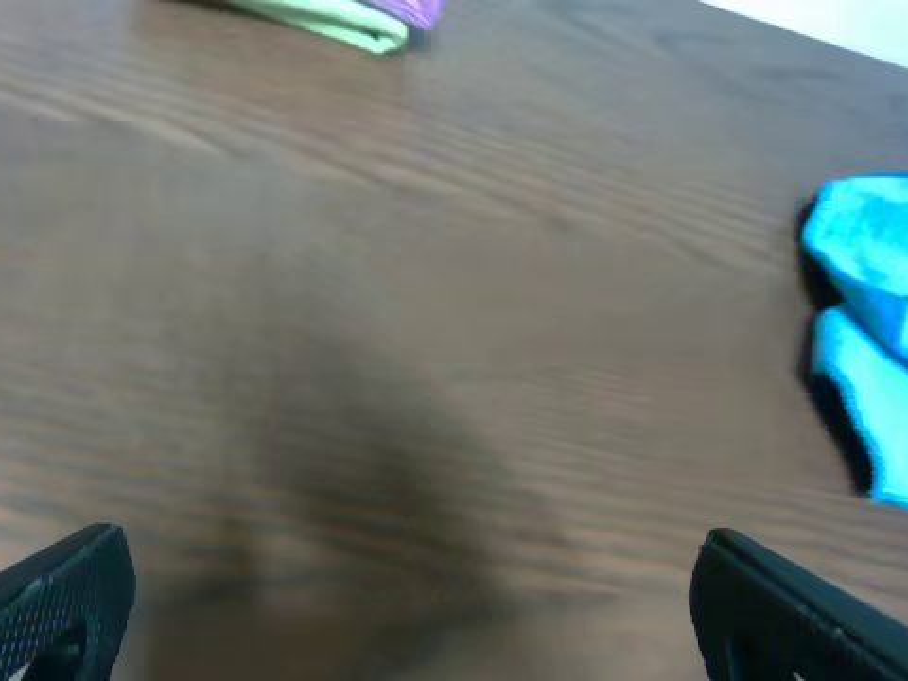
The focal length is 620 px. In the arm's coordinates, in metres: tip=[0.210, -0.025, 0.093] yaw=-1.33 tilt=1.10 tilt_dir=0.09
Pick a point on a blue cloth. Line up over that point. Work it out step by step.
Blue cloth: at (903, 237)
Where the gripper would land: (301, 660)
Gap right in the image ~ 0.335 m
Gap up in the image ~ 0.240 m
Image right, in the arm's axes = (cos(yaw), sin(yaw)) = (cos(-1.33), sin(-1.33)) = (0.238, -0.971)
Image up, in the arm's axes = (-sin(yaw), cos(yaw)) = (0.971, 0.238)
Move = gap right * image right + gap up * image up = 0.335 * (0.238, -0.971) + 0.240 * (0.971, 0.238) = (0.313, -0.268) m
New position = tip + move = (0.210, -0.025) + (0.313, -0.268) = (0.523, -0.293) m
Length of the move = sqrt(0.313**2 + (-0.268)**2) = 0.412 m
Lined up before the move (within 0.02 m)? 0.412 >= 0.02, so no
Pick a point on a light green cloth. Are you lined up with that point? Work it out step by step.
Light green cloth: at (377, 40)
Where the gripper would land: (301, 660)
Gap right in the image ~ 0.009 m
Gap up in the image ~ 0.323 m
Image right, in the arm's axes = (cos(yaw), sin(yaw)) = (cos(-1.33), sin(-1.33)) = (0.238, -0.971)
Image up, in the arm's axes = (-sin(yaw), cos(yaw)) = (0.971, 0.238)
Move = gap right * image right + gap up * image up = 0.009 * (0.238, -0.971) + 0.323 * (0.971, 0.238) = (0.316, 0.068) m
New position = tip + move = (0.210, -0.025) + (0.316, 0.068) = (0.526, 0.043) m
Length of the move = sqrt(0.316**2 + 0.068**2) = 0.323 m
Lined up (within 0.02 m)? 0.323 >= 0.02, so no
